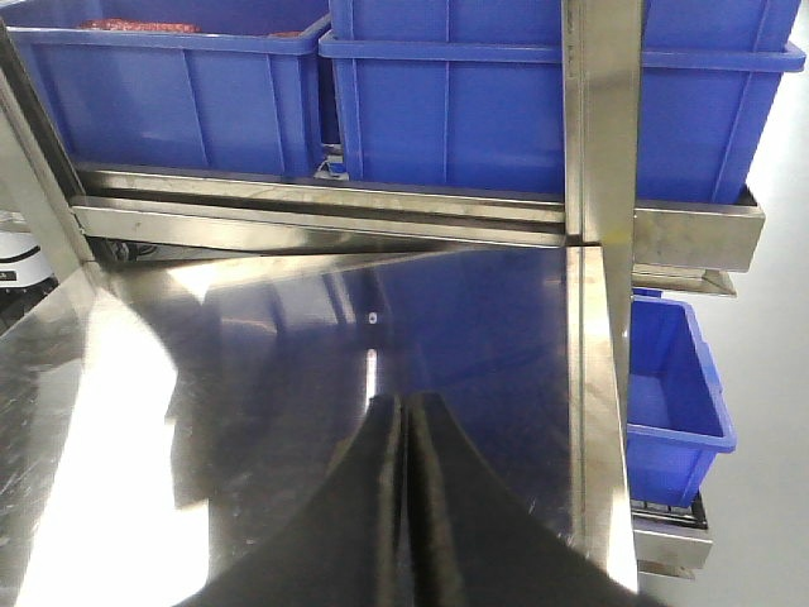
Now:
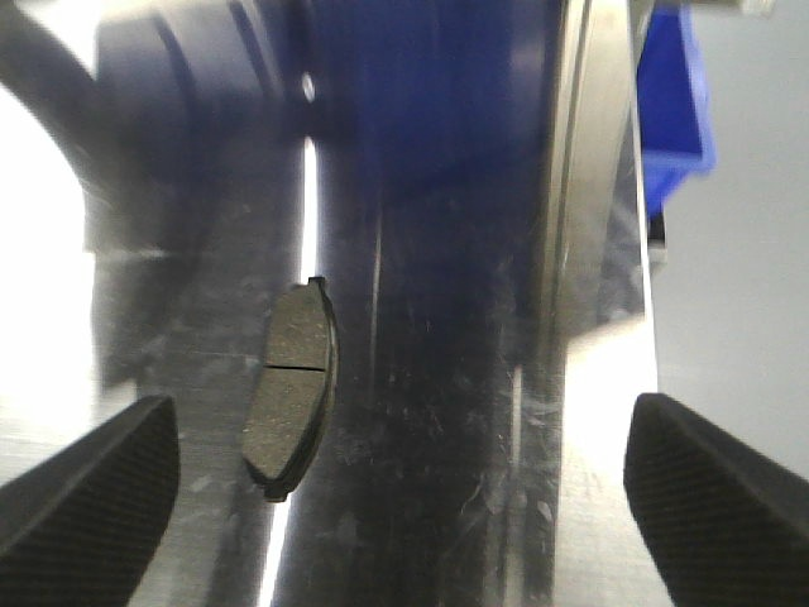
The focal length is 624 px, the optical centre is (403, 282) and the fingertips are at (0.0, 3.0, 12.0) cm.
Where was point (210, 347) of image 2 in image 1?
[281, 481]
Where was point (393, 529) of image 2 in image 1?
out of view
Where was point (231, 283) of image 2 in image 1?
[302, 439]
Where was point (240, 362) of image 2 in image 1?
[307, 491]
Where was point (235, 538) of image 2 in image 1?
out of view
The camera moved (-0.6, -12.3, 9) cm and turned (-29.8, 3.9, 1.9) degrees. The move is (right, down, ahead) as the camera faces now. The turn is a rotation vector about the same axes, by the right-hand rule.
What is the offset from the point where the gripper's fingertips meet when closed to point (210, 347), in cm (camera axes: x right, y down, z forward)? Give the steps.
Same point in image 1: (281, 481)
Lens distortion: small
Without the rotation = (281, 481) rotated by (29.8, -3.9, -1.9) degrees = (241, 153)
Shift in y = 153 − 347 = -194 px
Pixels from centre = 153 − 282 = -129 px
Depth = (focal length × move down − pixels from centre × move ahead) ÷ shift = (624 × (-12.3) − (-129) × 9) ÷ (-194) = (-7675.2 − (-1161)) ÷ (-194) = -6514.2 ÷ (-194) = 33.6 cm
Right of the camera = (x − centre x) × depth ÷ focal length = (210 − 403) × 33.6 ÷ 624 = -10.4 cm
Down from the camera = (y − centre y) × depth ÷ focal length = (347 − 282) × 33.6 ÷ 624 = 3.5 cm
From the fingertips = (right, down, depth) − fingertips = (-10.4, 3.5, 33.6) − (0.0, 3.0, 12.0) = (-10.4, 0.5, 21.6) cm
Between the fingers? no
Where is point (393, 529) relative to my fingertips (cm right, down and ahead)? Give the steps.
Same point in image 1: out of view, so can't triangulate
Depth ≈ 28.5 cm
Right of the camera = (x − centre x) × depth ÷ focal length = (393 − 403) × 28.5 ÷ 624 = -0.5 cm
Down from the camera = (y − centre y) × depth ÷ focal length = (529 − 282) × 28.5 ÷ 624 = 11.3 cm
From the fingertips = (right, down, depth) − fingertips = (-0.5, 11.3, 28.5) − (0.0, 3.0, 12.0) = (-0.5, 8.3, 16.5) cm
Between the fingers? no
